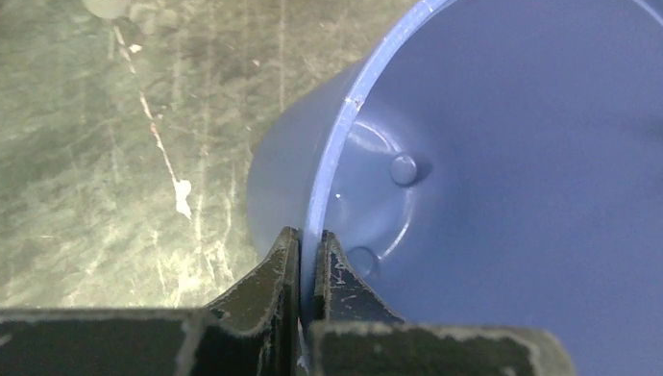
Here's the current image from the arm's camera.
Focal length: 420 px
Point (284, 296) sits 3.5 inches from the camera.
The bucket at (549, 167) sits 10.1 inches from the camera.
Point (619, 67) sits 8.3 inches from the camera.
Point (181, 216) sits 14.2 inches from the camera.
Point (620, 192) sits 9.5 inches from the camera.
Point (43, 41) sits 12.4 inches from the camera.
